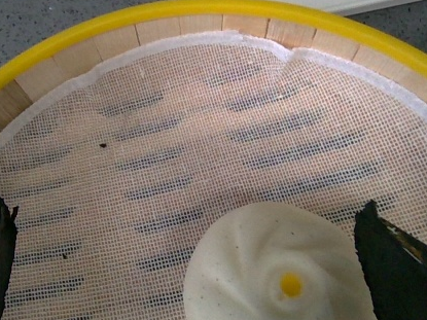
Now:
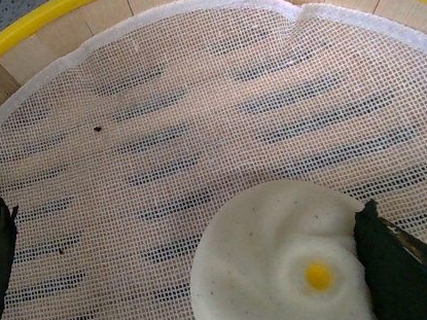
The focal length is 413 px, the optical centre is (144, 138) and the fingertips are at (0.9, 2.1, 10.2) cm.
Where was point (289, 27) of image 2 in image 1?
[280, 66]
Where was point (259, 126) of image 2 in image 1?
[250, 152]
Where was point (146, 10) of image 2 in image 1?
[153, 42]
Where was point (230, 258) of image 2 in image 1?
[219, 267]
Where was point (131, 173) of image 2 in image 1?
[132, 188]
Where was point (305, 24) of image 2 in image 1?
[294, 64]
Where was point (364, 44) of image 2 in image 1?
[345, 86]
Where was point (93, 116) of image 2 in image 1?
[99, 133]
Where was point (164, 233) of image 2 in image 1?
[160, 244]
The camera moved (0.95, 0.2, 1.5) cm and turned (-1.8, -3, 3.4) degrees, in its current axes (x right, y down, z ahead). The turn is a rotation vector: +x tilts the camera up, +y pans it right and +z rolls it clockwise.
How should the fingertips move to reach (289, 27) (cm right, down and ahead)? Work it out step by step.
Match in image 1: (280, 66)
Lens distortion: small
Corrected for the turn = (280, 66) rotated by (1.8, 3, -3.4) degrees = (300, 42)
Shift in y = 42 - 27 = 15 px
Pixels from centre = 42 - 138 = -96 px
Depth = (focal length * move down - pixels from centre * move ahead) / shift = (413 * 0.2 - (-96) * 1.5) / 15 = (82.6 - (-144)) / 15 = 226.6 / 15 = 15.1 cm
Right of the camera = (x - centre x) * depth / focal length = (289 - 144) * 15.1 / 413 = 5.3 cm
Down from the camera = (y - centre y) * depth / focal length = (27 - 138) * 15.1 / 413 = -4.1 cm
From the fingertips = (right, down, depth) - fingertips = (5.3, -4.1, 15.1) - (0.9, 2.1, 10.2) = (4.4, -6.2, 4.9) cm
Is that point where the fingertips would close? no
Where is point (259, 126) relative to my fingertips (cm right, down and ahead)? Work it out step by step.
Match in image 1: (250, 152)
Lens distortion: small, but there's too little parallax to triangulate reliably
Estimated depth ≈ 14.6 cm
Right of the camera = (x - centre x) * depth / focal length = (259 - 144) * 14.6 / 413 = 4.1 cm
Down from the camera = (y - centre y) * depth / focal length = (126 - 138) * 14.6 / 413 = -0.4 cm
From the fingertips = (right, down, depth) - fingertips = (4.1, -0.4, 14.6) - (0.9, 2.1, 10.2) = (3.2, -2.5, 4.4) cm
Is that point where the fingertips would close? no
